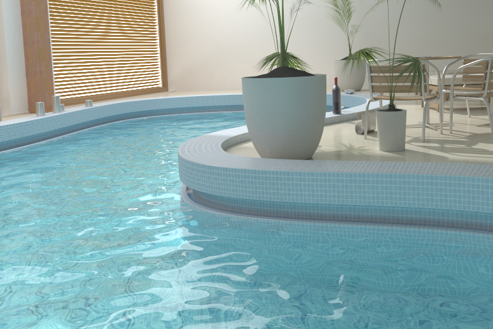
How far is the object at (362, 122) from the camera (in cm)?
563.5
